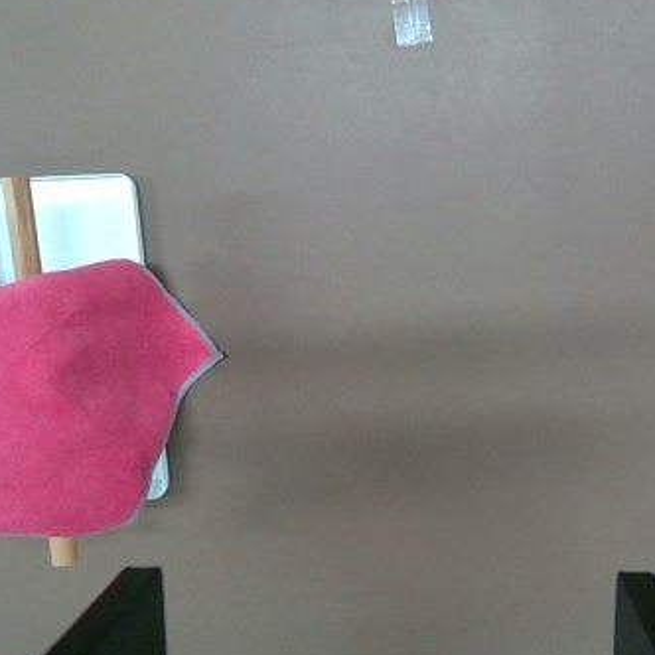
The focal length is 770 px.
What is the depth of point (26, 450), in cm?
44.2
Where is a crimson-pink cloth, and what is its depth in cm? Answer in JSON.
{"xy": [52, 377], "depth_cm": 44.8}
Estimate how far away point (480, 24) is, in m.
0.515
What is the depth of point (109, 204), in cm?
53.1
